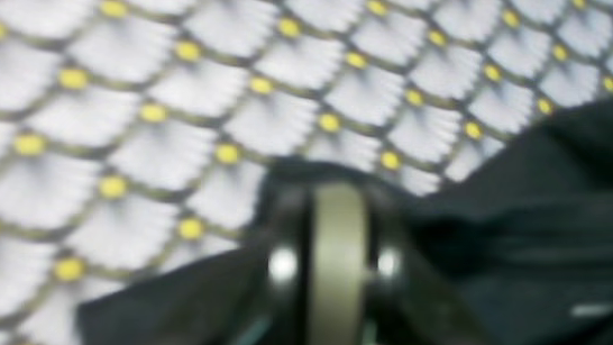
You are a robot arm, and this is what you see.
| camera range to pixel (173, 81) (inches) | 8.1 |
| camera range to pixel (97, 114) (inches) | 7.7 |
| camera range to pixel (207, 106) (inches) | 8.2 |
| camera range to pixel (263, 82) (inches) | 8.5 |
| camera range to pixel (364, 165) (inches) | 8.6 |
